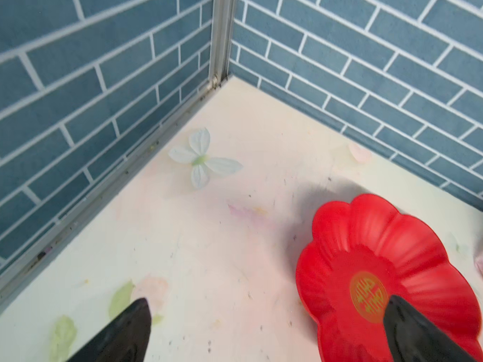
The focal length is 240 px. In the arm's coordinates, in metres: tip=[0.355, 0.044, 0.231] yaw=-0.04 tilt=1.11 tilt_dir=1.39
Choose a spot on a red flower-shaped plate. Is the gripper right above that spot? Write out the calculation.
Red flower-shaped plate: pixel (376, 231)
Spot straight below the gripper: (206, 338)
Error right in the picture ≈ 0.244 m
Error up in the picture ≈ 0.132 m
Picture right, in the arm's axes = (cos(yaw), sin(yaw)) = (cos(-0.04), sin(-0.04)) = (0.999, -0.040)
Picture up, in the arm's axes = (-sin(yaw), cos(yaw)) = (0.040, 0.999)
Move = error right * picture right + error up * picture up = 0.244 * (0.999, -0.040) + 0.132 * (0.040, 0.999) = (0.249, 0.122) m
New position = tip + move = (0.355, 0.044) + (0.249, 0.122) = (0.604, 0.166) m
Length of the move = sqrt(0.249^2 + 0.122^2) = 0.277 m
Lined up (within 0.02 m)? 0.277 >= 0.02, so no
